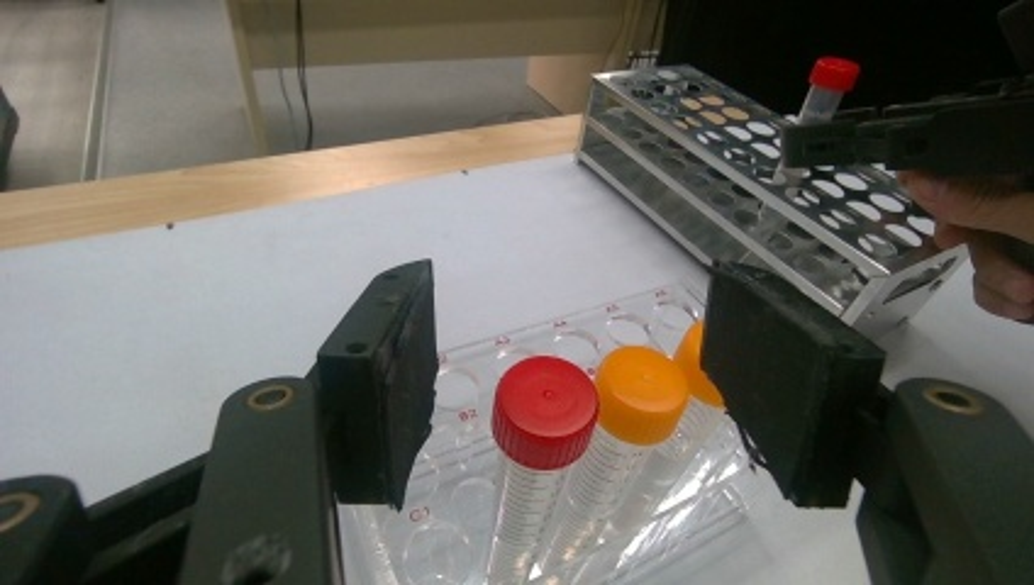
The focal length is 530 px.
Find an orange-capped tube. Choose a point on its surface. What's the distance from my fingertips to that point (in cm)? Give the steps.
Where the fingertips would meet: at (563, 302), depth ≈ 11.2 cm
Orange-capped tube: at (640, 393), depth ≈ 11.5 cm
Ahead = object depth - fingertip depth = 11.5 - 11.2 = 0.3 cm
Right of the fingertips ≈ 1.7 cm
Down from the fingertips ≈ 2.0 cm
Distance = √(ahead² + right² + down²) = √(0.3² + 1.7² + 2.0²) = 2.6 cm
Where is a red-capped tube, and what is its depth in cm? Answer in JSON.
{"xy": [545, 410], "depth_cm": 10.0}
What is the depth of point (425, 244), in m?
0.337
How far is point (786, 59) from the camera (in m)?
1.161
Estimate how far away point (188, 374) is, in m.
0.246
